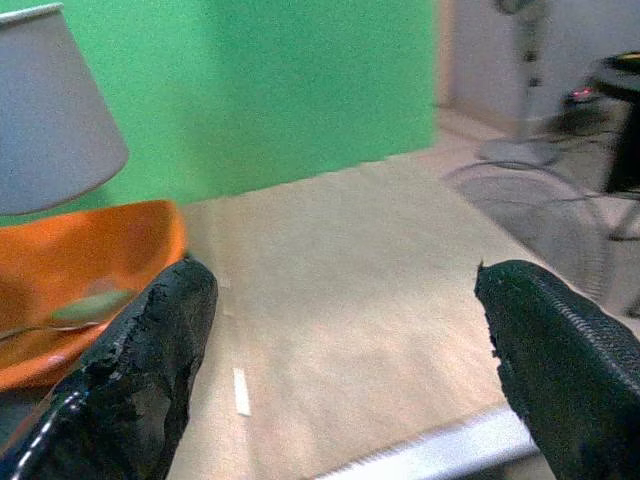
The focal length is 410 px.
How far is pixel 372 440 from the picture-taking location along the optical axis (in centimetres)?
21.9

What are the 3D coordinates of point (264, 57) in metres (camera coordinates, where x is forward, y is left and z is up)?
(0.408, 0.056, 0.179)

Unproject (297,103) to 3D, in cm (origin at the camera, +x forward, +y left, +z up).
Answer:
(43.7, 2.4, 14.2)

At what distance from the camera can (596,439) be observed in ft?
0.202

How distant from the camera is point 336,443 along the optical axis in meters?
0.220

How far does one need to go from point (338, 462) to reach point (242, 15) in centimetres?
38.1

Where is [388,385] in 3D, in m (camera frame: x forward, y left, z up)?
(0.245, -0.042, -0.091)

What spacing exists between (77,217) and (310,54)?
271 millimetres

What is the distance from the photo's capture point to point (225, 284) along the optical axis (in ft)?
1.133

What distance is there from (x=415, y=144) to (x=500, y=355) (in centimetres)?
43.2

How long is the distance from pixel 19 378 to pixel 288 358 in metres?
0.148

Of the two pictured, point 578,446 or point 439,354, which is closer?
point 578,446

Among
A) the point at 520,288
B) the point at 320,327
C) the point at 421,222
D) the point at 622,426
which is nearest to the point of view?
the point at 622,426

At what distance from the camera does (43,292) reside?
0.338 m

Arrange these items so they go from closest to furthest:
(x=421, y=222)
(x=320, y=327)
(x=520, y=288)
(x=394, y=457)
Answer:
(x=520, y=288)
(x=394, y=457)
(x=320, y=327)
(x=421, y=222)

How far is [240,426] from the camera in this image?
0.233 m

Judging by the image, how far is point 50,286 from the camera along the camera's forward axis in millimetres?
341

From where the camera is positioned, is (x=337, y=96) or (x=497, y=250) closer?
(x=497, y=250)

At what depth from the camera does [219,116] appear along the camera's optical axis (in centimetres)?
42.4

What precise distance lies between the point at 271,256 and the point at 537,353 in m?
0.310

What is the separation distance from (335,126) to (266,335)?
264 mm

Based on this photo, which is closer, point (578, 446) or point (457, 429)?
point (578, 446)

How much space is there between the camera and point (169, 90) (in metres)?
0.400
